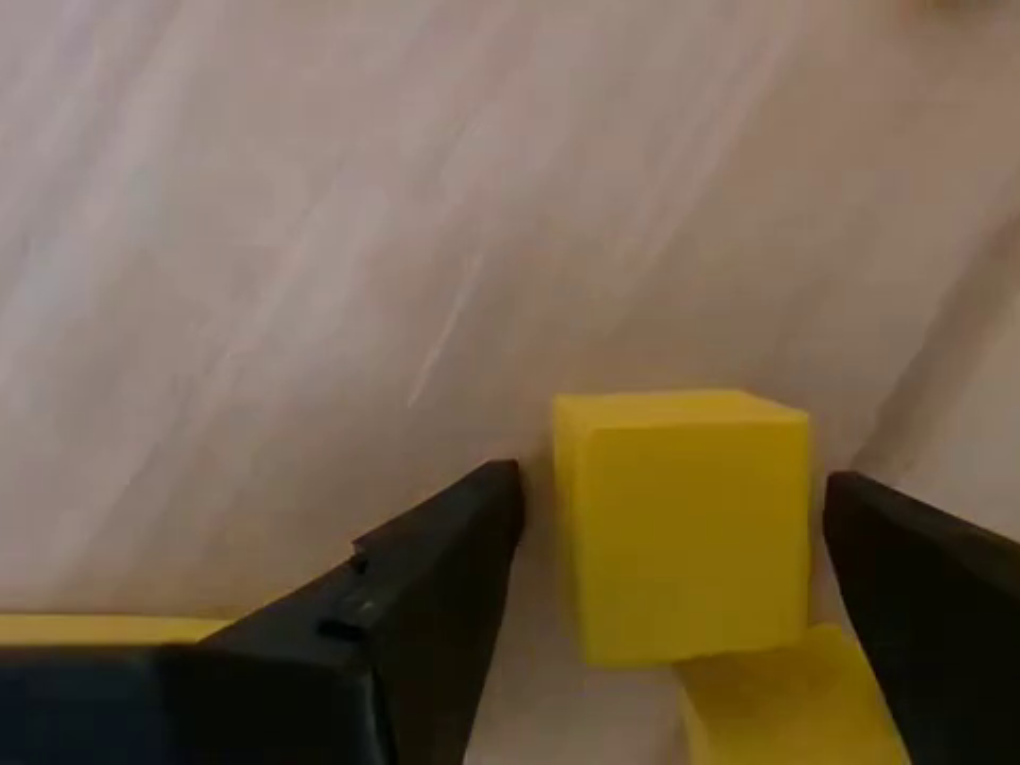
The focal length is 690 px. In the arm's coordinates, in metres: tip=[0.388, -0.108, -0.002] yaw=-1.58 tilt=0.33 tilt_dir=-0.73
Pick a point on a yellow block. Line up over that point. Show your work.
Yellow block: pixel (683, 521)
Where the gripper would land: (672, 508)
Offset right in the picture ≈ -0.008 m
Offset up in the picture ≈ 0.007 m
Picture right, in the arm's axes = (cos(yaw), sin(yaw)) = (cos(-1.58), sin(-1.58)) = (-0.009, -1.000)
Picture up, in the arm's axes = (-sin(yaw), cos(yaw)) = (1.000, -0.009)
Move = offset right × picture right + offset up × picture up = -0.008 × (-0.009, -1.000) + 0.007 × (1.000, -0.009) = (0.007, 0.008) m
Goal = tip + move = (0.388, -0.108) + (0.007, 0.008) = (0.395, -0.100) m
Distance to move = √(0.007² + 0.008²) = 0.011 m
Lined up already (within 0.02 m)? 0.011 < 0.02, so yes
